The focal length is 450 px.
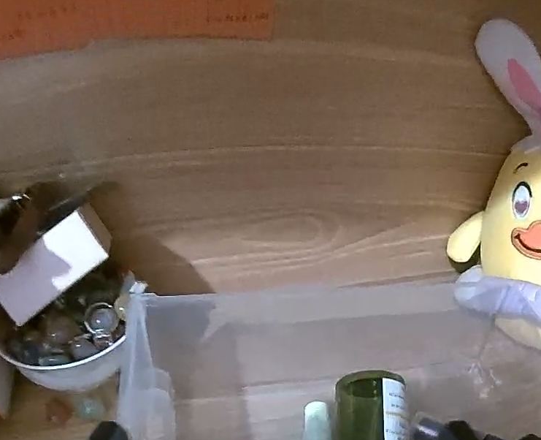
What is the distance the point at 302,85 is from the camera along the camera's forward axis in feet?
1.02

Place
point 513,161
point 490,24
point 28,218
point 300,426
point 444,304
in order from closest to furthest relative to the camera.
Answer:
point 28,218 < point 300,426 < point 444,304 < point 490,24 < point 513,161

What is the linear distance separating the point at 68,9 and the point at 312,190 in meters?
0.22

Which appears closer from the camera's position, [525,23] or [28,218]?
[28,218]

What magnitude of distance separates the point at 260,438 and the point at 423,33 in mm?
312

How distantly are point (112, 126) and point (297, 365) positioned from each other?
8.00 inches

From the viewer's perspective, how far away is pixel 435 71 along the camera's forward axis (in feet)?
1.09

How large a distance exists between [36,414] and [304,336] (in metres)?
0.19

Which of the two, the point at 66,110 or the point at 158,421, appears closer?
the point at 158,421

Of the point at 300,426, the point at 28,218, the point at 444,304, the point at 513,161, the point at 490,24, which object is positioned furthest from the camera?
the point at 513,161

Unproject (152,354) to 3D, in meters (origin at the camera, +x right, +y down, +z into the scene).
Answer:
(-0.073, 0.081, 0.260)

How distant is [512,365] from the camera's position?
10.91 inches

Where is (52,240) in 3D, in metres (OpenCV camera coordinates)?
(-0.123, 0.007, 0.233)

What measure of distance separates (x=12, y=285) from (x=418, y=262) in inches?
13.57

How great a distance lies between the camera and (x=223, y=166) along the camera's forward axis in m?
0.32

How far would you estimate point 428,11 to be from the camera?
30.7 cm

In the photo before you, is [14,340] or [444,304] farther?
[444,304]

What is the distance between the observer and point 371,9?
0.30m

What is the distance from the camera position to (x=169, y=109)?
293mm

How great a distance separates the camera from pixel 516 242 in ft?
1.03

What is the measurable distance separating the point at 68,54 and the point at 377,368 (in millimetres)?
302

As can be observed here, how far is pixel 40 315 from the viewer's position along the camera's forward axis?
24.3 cm

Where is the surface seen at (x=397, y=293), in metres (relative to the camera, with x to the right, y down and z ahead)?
(0.080, 0.044, 0.271)
